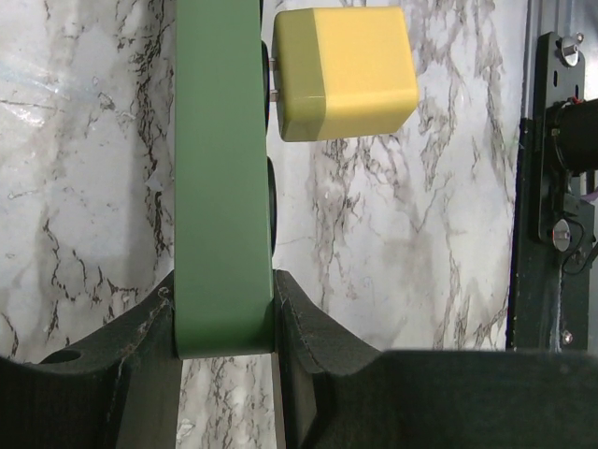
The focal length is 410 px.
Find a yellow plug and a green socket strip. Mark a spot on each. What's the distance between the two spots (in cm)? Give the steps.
Yellow plug: at (342, 76), depth ≈ 13.4 cm
Green socket strip: at (222, 169), depth ≈ 12.2 cm
Offset across the image ≈ 5.1 cm
Depth offset = 13.4 - 12.2 = 1.2 cm
Straight-line distance = √(offset across the image² + depth offset²) = √(5.1² + 1.2²) = 5.2 cm
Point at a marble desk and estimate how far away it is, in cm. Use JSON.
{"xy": [38, 139], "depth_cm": 17.3}
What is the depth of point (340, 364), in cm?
6.8
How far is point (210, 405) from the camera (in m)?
0.21
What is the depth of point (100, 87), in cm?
18.6
